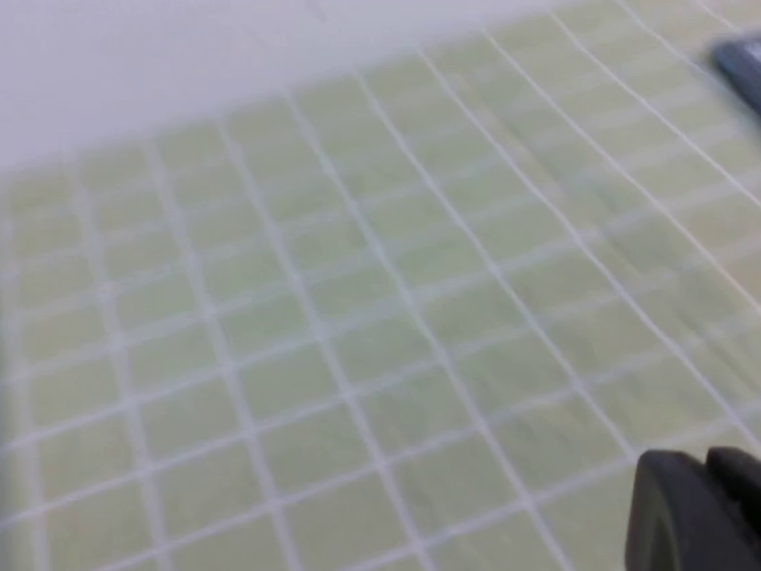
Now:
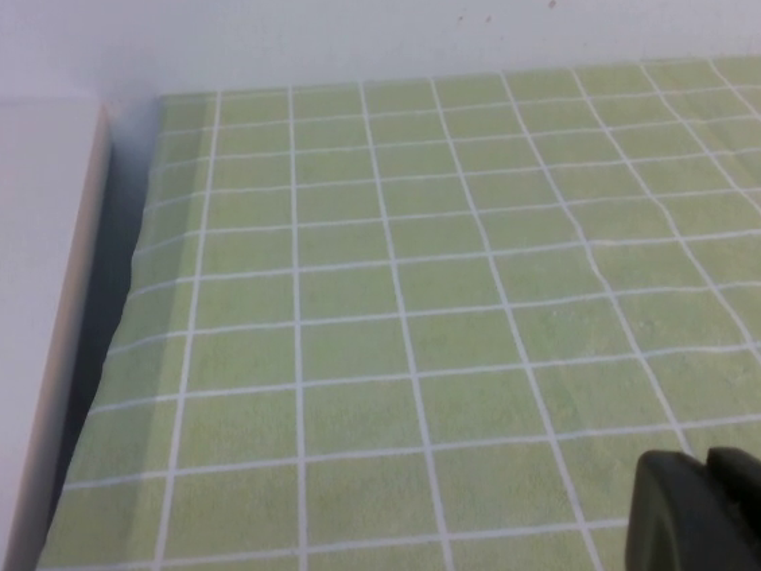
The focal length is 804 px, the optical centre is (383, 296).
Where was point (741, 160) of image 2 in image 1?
[531, 150]
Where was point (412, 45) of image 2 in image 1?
[187, 85]
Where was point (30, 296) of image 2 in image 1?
out of view
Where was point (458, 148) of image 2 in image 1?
[259, 197]
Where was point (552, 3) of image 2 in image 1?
[319, 12]
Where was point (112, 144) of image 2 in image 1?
out of view
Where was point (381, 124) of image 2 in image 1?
[176, 183]
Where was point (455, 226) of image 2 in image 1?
[272, 297]
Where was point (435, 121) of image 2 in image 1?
[231, 167]
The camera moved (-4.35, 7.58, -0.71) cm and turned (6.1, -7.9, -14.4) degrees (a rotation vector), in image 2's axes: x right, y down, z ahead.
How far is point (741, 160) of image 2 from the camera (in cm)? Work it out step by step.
Same point in image 1: (531, 150)
Lens distortion: small
Without the rotation = (531, 150) rotated by (-6.1, 7.9, 14.4) degrees = (668, 289)
Shift in y = 289 - 160 = 129 px
Pixels from centre = 289 - 296 = -7 px
Depth = (focal length * move down - pixels from centre * move ahead) / shift = (804 * 7.58 - (-7) * (-0.71)) / 129 = (6094.32 - 4.97) / 129 = 6089.35 / 129 = 47.2 cm
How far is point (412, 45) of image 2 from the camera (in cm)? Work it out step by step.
Same point in image 1: (187, 85)
Lens distortion: small
Without the rotation = (187, 85) rotated by (-6.1, 7.9, 14.4) degrees = (349, 150)
Shift in y = 150 - 45 = 105 px
Pixels from centre = 150 - 296 = -146 px
Depth = (focal length * move down - pixels from centre * move ahead) / shift = (804 * 7.58 - (-146) * (-0.71)) / 105 = (6094.32 - 103.66) / 105 = 5990.66 / 105 = 57.1 cm
